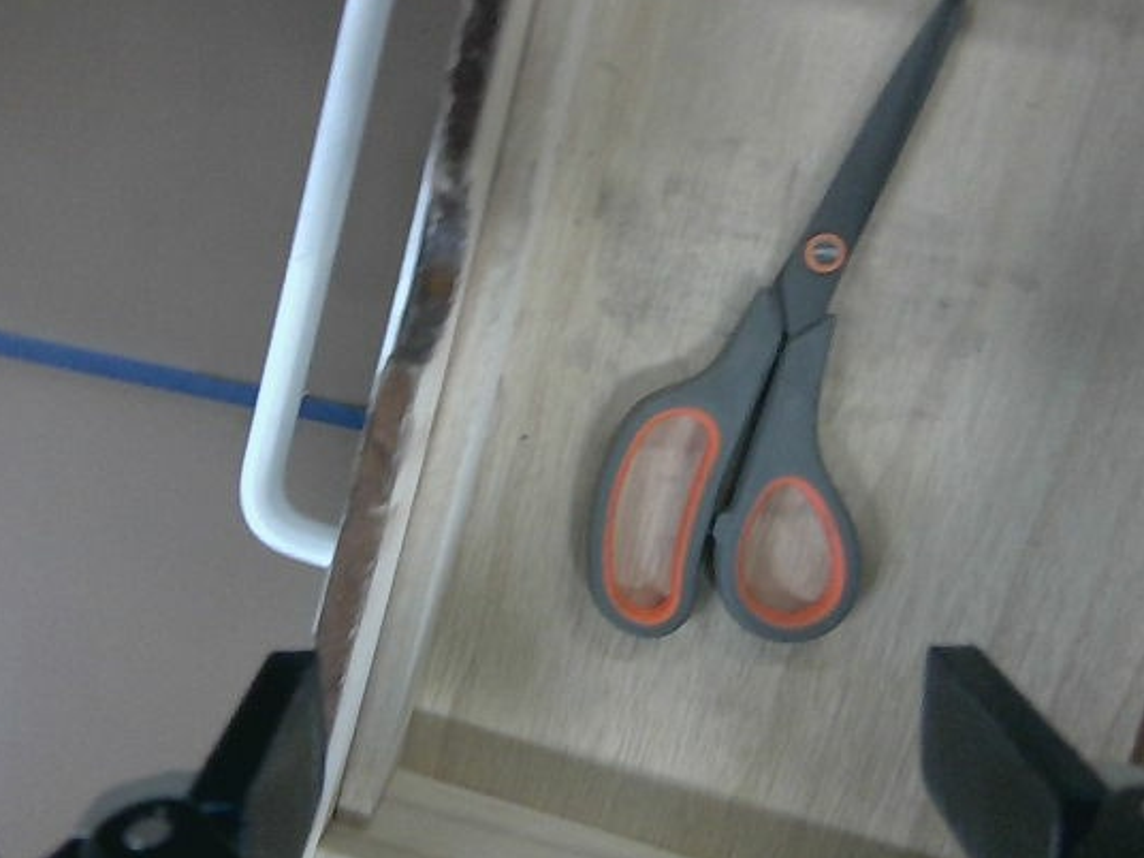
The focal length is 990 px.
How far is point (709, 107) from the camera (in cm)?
27.4
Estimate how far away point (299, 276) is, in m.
0.264
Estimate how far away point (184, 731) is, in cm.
41.6
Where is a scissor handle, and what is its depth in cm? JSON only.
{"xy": [673, 449], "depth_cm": 27.9}
